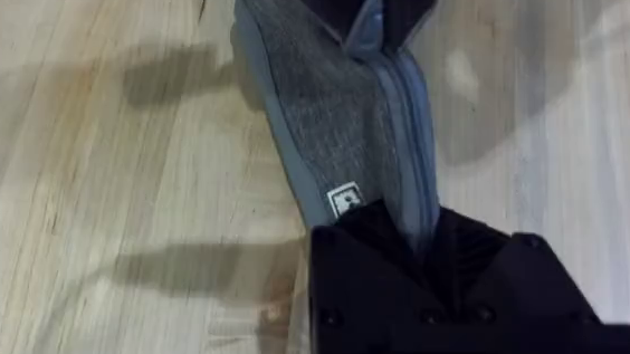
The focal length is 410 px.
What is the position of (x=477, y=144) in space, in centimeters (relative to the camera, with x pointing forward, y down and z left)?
(28.0, -2.2, -11.0)

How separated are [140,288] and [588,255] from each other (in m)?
0.280

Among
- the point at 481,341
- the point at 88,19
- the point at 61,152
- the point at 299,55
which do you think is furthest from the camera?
the point at 88,19

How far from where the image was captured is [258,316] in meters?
0.235

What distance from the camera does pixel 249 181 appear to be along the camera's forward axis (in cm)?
25.5

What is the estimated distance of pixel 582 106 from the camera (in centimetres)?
29.7

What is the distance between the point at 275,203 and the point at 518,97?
7.42 inches

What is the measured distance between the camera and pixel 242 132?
263mm

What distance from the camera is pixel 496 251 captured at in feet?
0.456

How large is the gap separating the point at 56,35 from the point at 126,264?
161 mm

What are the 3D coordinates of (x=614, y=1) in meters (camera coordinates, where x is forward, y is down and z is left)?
(0.326, -0.137, -0.234)

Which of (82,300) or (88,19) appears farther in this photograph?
(88,19)

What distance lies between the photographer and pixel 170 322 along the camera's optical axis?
9.02 inches

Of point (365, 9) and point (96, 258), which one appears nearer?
point (365, 9)

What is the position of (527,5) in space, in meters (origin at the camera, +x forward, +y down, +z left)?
(0.316, -0.131, -0.162)

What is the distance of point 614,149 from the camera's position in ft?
0.954

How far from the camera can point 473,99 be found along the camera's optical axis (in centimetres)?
28.9

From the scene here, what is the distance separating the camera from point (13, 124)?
0.814 feet

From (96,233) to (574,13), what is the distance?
37.3 centimetres

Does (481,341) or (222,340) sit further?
(222,340)

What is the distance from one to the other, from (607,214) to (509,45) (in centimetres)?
13.5

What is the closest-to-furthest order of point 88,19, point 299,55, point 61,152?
1. point 299,55
2. point 61,152
3. point 88,19

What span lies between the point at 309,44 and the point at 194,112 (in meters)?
0.097
